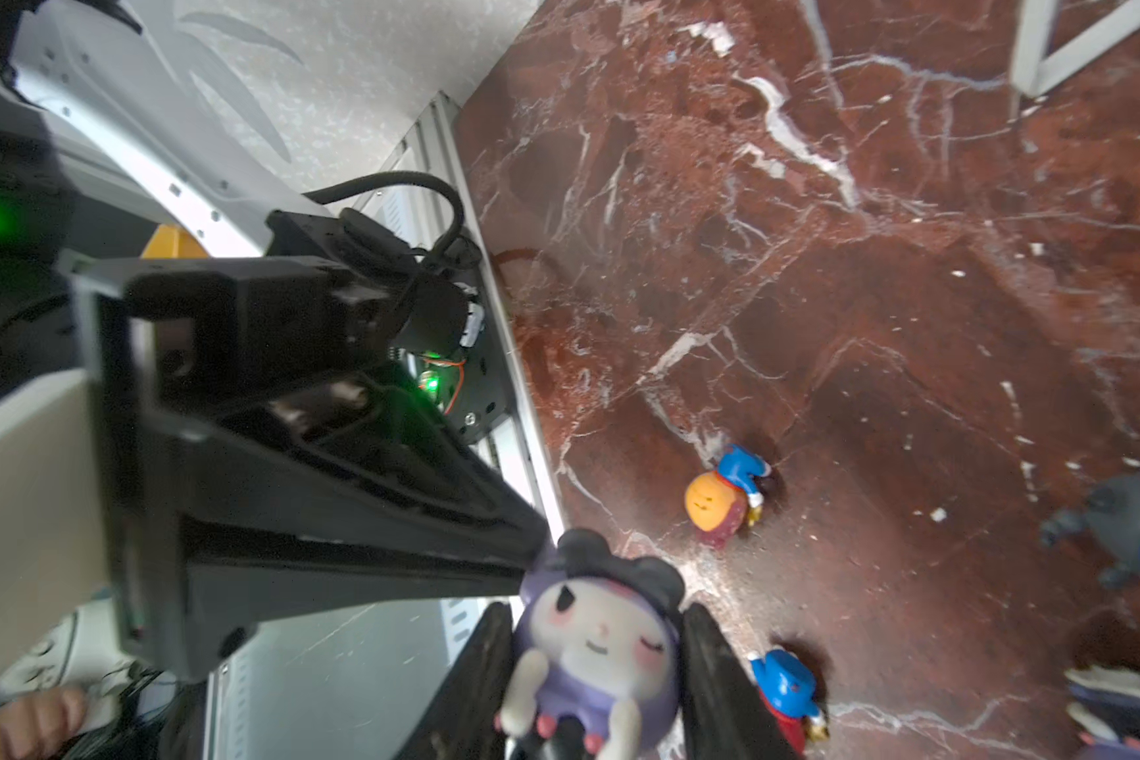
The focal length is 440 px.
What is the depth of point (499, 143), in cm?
43.7
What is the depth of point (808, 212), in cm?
24.1
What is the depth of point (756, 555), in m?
0.218
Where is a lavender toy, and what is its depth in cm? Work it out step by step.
Location: (595, 635)
Endpoints: (515, 630), (676, 660)
Apparent span = √((676 - 515)² + (660 - 630)²) = 164 px
Physical span ≈ 3.1 cm
Distance from the camera = focal length × physical span / apparent span = 440 × 3.1 / 164 = 8.3 cm
